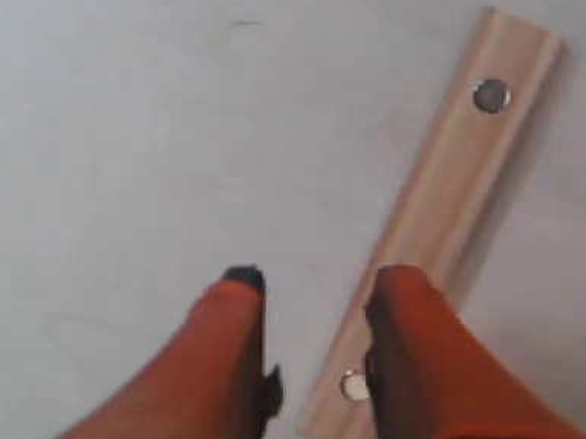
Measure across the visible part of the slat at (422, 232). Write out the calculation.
Actual size ~ 1.8 cm
Edges: (390, 217), (462, 251)
Size in the image = sqrt((462 - 390)**2 + (251 - 217)**2) = 80 px
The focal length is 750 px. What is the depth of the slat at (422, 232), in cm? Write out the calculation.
Depth = focal length * actual size / size in the image = 750 * 1.8 / 80 = 16.9 cm
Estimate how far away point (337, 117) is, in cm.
17.2
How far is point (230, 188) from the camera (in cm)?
17.7
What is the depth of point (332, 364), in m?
0.18
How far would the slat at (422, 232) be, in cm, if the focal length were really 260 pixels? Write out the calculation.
Depth = focal length * actual size / size in the image = 260 * 1.8 / 80 = 5.8 cm
